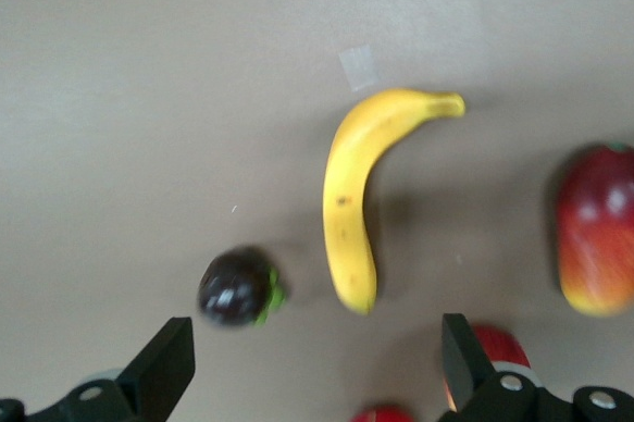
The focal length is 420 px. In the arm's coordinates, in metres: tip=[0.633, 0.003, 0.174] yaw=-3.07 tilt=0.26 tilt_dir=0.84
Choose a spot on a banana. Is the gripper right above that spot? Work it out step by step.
Banana: at (355, 195)
Where the gripper would land: (377, 182)
Error right in the image: about -0.012 m
Error up in the image: about 0.001 m
Image right, in the arm's axes = (cos(yaw), sin(yaw)) = (cos(-3.07), sin(-3.07)) = (-0.997, -0.072)
Image up, in the arm's axes = (-sin(yaw), cos(yaw)) = (0.072, -0.997)
Move = error right * image right + error up * image up = -0.012 * (-0.997, -0.072) + 0.001 * (0.072, -0.997) = (0.012, 0.000) m
New position = tip + move = (0.633, 0.003) + (0.012, 0.000) = (0.645, 0.003) m
Length of the move = sqrt(0.012^2 + 0.000^2) = 0.012 m
Lined up (within 0.02 m)? 0.012 < 0.02, so yes
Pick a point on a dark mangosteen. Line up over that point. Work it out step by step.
Dark mangosteen: at (238, 286)
Where the gripper would land: (377, 182)
Error right in the image: about -0.104 m
Error up in the image: about -0.076 m
Image right, in the arm's axes = (cos(yaw), sin(yaw)) = (cos(-3.07), sin(-3.07)) = (-0.997, -0.072)
Image up, in the arm's axes = (-sin(yaw), cos(yaw)) = (0.072, -0.997)
Move = error right * image right + error up * image up = -0.104 * (-0.997, -0.072) + (-0.076) * (0.072, -0.997) = (0.098, 0.083) m
New position = tip + move = (0.633, 0.003) + (0.098, 0.083) = (0.731, 0.086) m
Length of the move = sqrt(0.098^2 + 0.083^2) = 0.128 m
Lined up already (within 0.02 m)? 0.128 >= 0.02, so no
